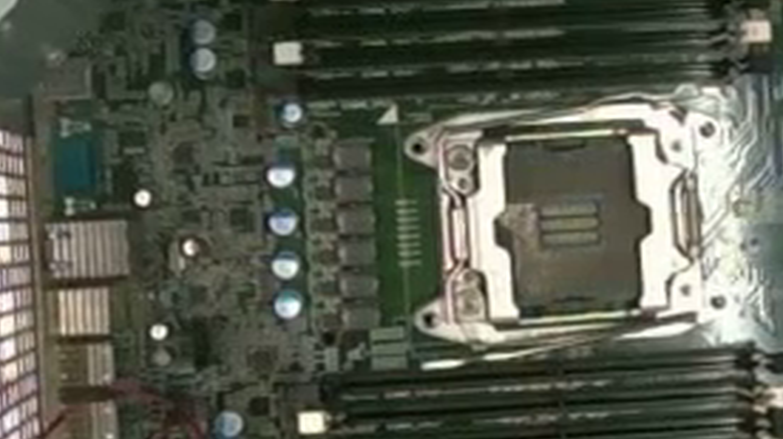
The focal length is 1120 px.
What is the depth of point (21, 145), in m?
0.315
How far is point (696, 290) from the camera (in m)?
0.360
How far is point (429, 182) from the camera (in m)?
0.361
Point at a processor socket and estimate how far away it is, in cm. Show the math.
Pixel: (568, 205)
Endpoints: (444, 233), (698, 210)
Size in pixels = sqrt((698 - 444)^2 + (233 - 210)^2) = 255 px
True size ≈ 8.3 cm
Depth = focal length * true size / size in pixels = 1120 * 8.3 / 255 = 36.5 cm
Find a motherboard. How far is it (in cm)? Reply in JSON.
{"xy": [455, 253], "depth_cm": 35.6}
